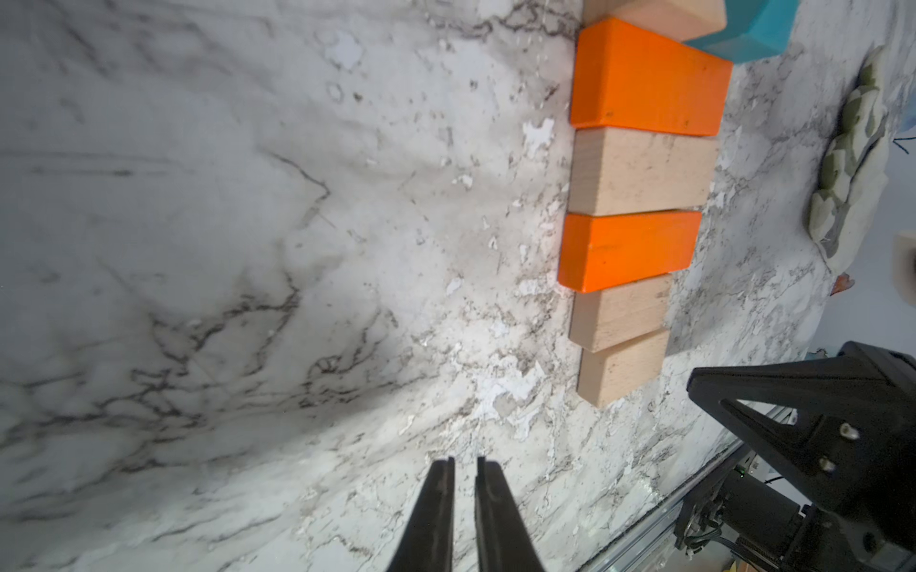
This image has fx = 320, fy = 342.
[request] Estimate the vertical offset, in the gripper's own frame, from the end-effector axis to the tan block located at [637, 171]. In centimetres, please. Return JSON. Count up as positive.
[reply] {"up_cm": 7.0}
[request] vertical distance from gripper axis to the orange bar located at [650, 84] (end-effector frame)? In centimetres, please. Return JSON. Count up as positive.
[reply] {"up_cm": 9.9}
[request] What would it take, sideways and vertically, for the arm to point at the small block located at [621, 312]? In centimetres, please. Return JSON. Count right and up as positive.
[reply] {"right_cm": 7.5, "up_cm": 1.2}
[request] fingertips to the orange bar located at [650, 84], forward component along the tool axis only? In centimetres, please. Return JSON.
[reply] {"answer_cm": 7.8}
